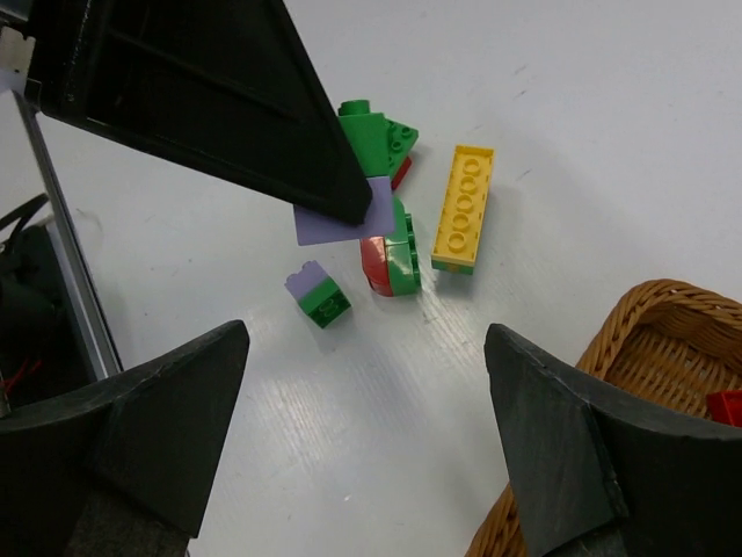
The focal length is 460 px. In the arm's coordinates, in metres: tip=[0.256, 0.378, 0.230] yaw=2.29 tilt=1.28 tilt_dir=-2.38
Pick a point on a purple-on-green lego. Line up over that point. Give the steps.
Purple-on-green lego: pixel (317, 293)
Spot straight below the gripper: (415, 409)
Gap right in the image ≈ -0.068 m
Gap up in the image ≈ 0.081 m
Image right, in the arm's axes = (cos(yaw), sin(yaw)) = (cos(2.29), sin(2.29)) = (-0.659, 0.752)
Image up, in the arm's axes = (-sin(yaw), cos(yaw)) = (-0.752, -0.659)
Move = gap right × image right + gap up × image up = -0.068 × (-0.659, 0.752) + 0.081 × (-0.752, -0.659) = (-0.016, -0.105) m
Goal = tip + move = (0.256, 0.378) + (-0.016, -0.105) = (0.240, 0.273) m
Distance to move = √((-0.016)² + (-0.105)²) = 0.106 m
Lined up before moving (within 0.02 m)? 0.106 ≥ 0.02, so no
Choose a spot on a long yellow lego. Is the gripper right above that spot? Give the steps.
Long yellow lego: pixel (463, 209)
Spot straight below the gripper: (415, 409)
Gap right in the image ≈ 0.043 m
Gap up in the image ≈ 0.137 m
Image right, in the arm's axes = (cos(yaw), sin(yaw)) = (cos(2.29), sin(2.29)) = (-0.659, 0.752)
Image up, in the arm's axes = (-sin(yaw), cos(yaw)) = (-0.752, -0.659)
Move = gap right × image right + gap up × image up = 0.043 × (-0.659, 0.752) + 0.137 × (-0.752, -0.659) = (-0.131, -0.058) m
Goal = tip + move = (0.256, 0.378) + (-0.131, -0.058) = (0.125, 0.320) m
Distance to move = √((-0.131)² + (-0.058)²) = 0.143 m
Lined up (within 0.02 m)? 0.143 ≥ 0.02, so no
